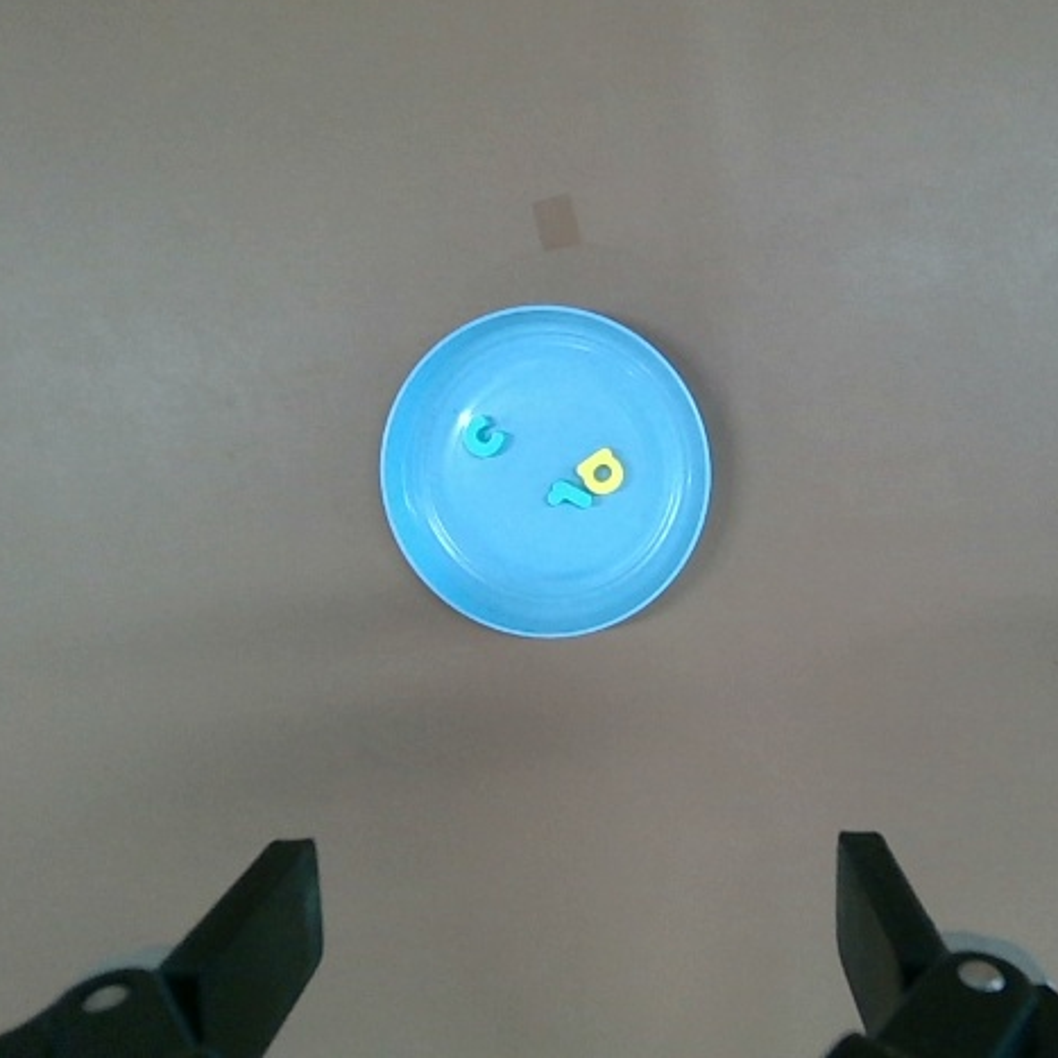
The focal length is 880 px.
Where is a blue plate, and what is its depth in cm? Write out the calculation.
Location: (529, 390)
Opposite edges: (381, 471), (710, 471)
Size in the image = 710 - 381 = 329 px
Real size ≈ 19.7 cm
Distance = focal length × real size / size in the image = 880 × 19.7 / 329 = 52.7 cm
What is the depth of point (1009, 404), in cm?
52.5
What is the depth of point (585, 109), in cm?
51.3
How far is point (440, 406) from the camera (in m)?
0.532
